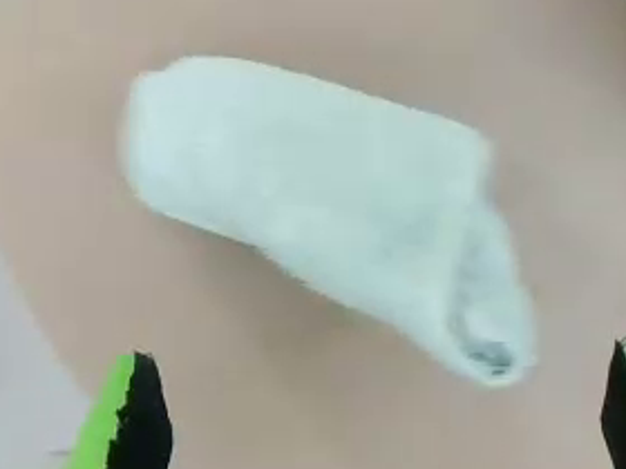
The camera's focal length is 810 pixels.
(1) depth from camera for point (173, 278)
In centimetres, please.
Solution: 45
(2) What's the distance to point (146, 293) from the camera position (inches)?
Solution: 18
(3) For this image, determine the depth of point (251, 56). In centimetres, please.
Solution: 43
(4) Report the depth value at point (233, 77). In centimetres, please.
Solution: 39
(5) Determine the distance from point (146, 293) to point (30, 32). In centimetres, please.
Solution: 17
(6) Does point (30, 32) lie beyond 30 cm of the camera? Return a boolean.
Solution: true
